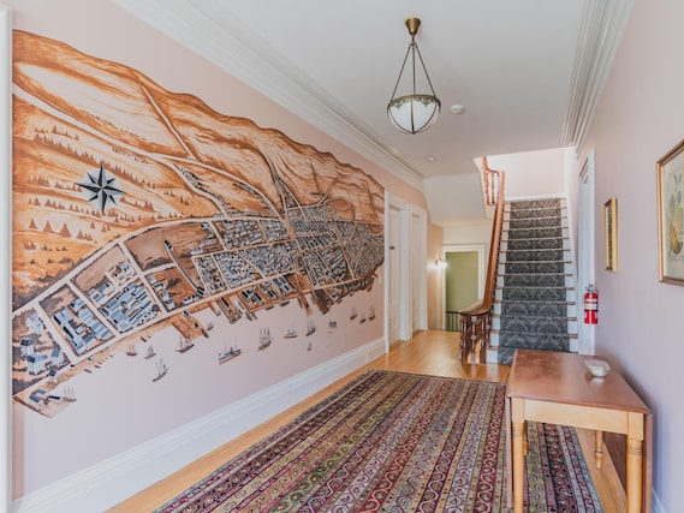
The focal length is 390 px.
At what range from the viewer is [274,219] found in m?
3.23

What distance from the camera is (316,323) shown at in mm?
3788

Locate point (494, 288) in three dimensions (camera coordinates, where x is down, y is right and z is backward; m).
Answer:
(0.46, 2.18, -5.52)

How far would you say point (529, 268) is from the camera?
20.0 ft

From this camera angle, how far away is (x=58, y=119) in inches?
71.8

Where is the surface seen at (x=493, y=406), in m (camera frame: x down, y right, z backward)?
(1.33, 1.34, -3.41)

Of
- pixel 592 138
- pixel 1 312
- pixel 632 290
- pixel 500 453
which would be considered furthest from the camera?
pixel 592 138

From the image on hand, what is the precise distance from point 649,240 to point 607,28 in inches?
60.0

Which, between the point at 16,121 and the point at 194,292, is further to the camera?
the point at 194,292

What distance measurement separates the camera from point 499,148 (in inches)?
203

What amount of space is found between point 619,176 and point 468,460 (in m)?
2.10

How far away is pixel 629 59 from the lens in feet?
7.25

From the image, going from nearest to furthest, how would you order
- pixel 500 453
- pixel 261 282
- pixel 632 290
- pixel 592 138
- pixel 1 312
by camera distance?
pixel 1 312
pixel 632 290
pixel 500 453
pixel 261 282
pixel 592 138

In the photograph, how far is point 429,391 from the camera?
3.85 m

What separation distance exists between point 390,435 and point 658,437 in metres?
1.64

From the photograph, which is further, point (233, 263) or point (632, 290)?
point (233, 263)

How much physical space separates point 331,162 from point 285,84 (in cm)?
103

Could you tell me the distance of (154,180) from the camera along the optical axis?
7.43ft

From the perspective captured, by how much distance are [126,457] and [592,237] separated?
3954 mm

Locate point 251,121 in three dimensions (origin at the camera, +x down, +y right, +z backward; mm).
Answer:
(-1040, -696, -3000)

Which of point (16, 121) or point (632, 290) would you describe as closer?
point (16, 121)

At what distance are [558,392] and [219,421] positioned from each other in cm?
211

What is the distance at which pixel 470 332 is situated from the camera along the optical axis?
4.92 meters
